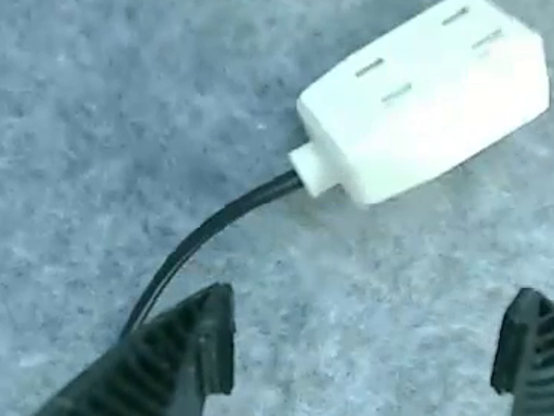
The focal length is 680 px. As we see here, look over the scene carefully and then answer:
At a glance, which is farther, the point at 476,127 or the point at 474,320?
the point at 474,320

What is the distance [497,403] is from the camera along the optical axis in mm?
165

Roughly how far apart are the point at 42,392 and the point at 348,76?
0.101 m

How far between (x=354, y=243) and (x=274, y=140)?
0.031 m

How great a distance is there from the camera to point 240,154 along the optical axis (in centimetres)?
16.2

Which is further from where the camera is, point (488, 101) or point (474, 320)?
point (474, 320)

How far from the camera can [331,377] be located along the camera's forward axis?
0.163m

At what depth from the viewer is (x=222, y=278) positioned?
16.2 cm

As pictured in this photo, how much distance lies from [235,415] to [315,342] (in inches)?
0.99

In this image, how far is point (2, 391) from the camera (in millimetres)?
160

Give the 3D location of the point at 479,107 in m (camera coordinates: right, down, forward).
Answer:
(0.042, -0.021, 0.140)

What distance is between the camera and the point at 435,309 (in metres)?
0.164

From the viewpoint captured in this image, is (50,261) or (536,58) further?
(50,261)

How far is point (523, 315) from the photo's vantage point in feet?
0.368

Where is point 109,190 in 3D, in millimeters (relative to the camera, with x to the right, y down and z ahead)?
(-40, -4, 161)

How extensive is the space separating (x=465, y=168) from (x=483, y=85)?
1.20 inches

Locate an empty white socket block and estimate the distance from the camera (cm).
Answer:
[423,100], 13.8 cm

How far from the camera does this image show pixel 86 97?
161mm
